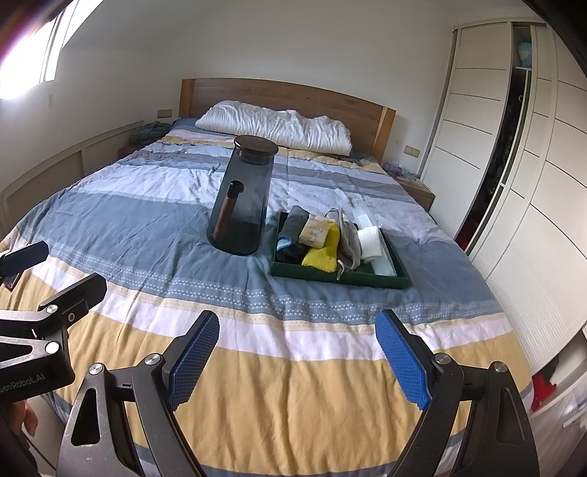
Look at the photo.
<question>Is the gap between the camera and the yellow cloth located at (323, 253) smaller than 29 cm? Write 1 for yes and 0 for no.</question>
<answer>0</answer>
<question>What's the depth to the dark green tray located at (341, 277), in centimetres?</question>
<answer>44.4</answer>
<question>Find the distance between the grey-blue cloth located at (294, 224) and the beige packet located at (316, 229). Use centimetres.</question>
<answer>5.5</answer>
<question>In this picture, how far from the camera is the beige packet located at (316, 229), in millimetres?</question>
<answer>486</answer>
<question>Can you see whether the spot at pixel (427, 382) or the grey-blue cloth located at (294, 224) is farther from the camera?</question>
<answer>grey-blue cloth located at (294, 224)</answer>
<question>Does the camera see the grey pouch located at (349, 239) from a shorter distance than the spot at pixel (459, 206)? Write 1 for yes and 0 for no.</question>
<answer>1</answer>
